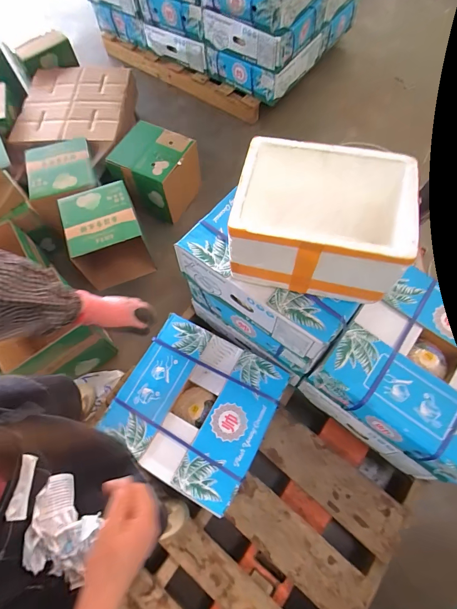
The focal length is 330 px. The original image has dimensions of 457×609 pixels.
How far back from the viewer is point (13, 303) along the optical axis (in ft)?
1.248

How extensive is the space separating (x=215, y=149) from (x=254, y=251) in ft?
4.305

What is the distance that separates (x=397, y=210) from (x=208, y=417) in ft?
2.369

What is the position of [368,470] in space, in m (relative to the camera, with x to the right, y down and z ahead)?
(0.479, 0.568, 1.124)

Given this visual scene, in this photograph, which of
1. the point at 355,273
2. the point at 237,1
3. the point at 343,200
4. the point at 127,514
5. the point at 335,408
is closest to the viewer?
the point at 127,514

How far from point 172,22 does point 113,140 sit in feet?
2.649

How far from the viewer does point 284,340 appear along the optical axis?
850 mm

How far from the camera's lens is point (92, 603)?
318mm

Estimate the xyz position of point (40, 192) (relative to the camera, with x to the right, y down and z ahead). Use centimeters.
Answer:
(-75.1, -44.7, 131.4)

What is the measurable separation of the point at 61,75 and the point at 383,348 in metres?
1.914

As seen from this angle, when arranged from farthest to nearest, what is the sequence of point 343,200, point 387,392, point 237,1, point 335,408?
point 237,1 > point 335,408 > point 387,392 > point 343,200

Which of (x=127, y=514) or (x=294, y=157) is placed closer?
(x=127, y=514)

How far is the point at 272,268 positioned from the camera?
704 mm

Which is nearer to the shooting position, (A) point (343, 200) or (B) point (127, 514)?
(B) point (127, 514)

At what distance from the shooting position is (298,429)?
1.103 metres

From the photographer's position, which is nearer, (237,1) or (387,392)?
(387,392)

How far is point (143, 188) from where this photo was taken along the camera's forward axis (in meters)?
1.431

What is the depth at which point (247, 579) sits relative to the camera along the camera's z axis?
94.3 centimetres

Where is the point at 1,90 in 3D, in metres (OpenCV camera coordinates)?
(-1.059, -0.999, 1.539)

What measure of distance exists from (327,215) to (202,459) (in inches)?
28.75

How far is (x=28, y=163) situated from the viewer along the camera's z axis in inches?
54.55

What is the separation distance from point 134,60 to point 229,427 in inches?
87.78

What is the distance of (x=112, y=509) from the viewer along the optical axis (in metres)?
0.372
